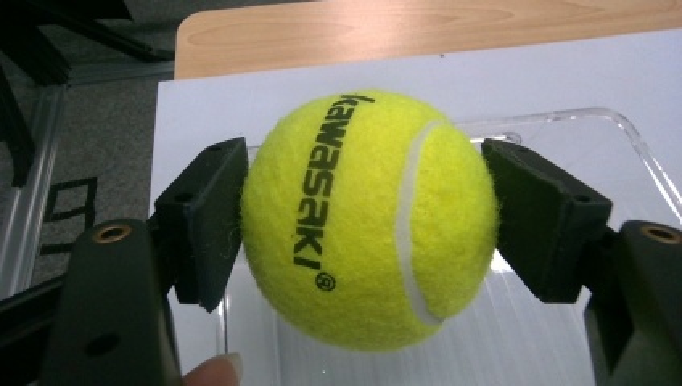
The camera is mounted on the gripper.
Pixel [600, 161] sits 8.5 in from the camera.
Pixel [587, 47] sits 10.3 in from the camera.
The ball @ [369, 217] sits 3.0 in from the camera.
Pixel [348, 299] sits 3.2 in from the camera.
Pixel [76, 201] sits 35.2 in from the camera.
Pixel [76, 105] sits 40.7 in from the camera.
